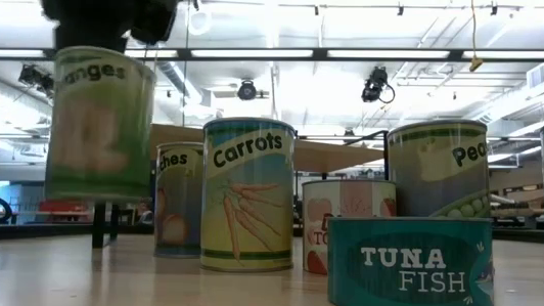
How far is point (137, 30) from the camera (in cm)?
35.0
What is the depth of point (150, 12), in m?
0.335
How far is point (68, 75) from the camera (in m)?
0.359
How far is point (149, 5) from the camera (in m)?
0.328
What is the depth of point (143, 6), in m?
0.329
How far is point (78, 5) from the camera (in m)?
0.271
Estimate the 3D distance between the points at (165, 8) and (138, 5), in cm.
2.5
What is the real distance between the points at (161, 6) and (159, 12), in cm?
0.8
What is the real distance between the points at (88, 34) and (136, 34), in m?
0.099
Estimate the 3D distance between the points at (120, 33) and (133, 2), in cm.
2.9
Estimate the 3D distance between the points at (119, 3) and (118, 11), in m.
0.008
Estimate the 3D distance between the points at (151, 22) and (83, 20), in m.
0.085
